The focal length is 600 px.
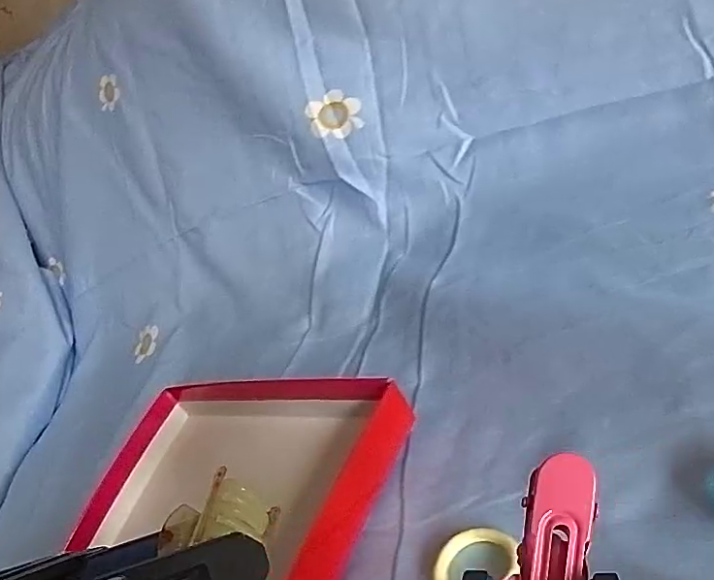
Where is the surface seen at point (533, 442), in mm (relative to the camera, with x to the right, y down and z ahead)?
(75, 65, 242)

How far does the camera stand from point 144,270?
0.67m

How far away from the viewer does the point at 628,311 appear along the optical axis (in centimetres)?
25.3

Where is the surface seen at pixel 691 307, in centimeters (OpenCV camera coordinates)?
(14.2, 0.3, 22.9)

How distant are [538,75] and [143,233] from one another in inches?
18.10

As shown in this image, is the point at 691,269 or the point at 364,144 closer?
the point at 691,269

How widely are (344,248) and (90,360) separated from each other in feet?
1.45

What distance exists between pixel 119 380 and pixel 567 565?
0.61 m

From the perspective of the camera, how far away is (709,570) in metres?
0.15

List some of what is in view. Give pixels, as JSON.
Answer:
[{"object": "red box", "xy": [329, 488]}, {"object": "yellow ring", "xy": [471, 561]}]

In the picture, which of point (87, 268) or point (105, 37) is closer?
point (105, 37)

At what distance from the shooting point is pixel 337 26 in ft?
1.61

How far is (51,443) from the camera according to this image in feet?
2.17

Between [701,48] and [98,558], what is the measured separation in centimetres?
43.9

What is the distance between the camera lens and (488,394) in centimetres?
28.4

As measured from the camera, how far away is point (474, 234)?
1.337ft

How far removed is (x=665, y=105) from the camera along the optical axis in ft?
1.17

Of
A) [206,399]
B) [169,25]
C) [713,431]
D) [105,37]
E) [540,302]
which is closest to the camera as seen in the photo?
[713,431]
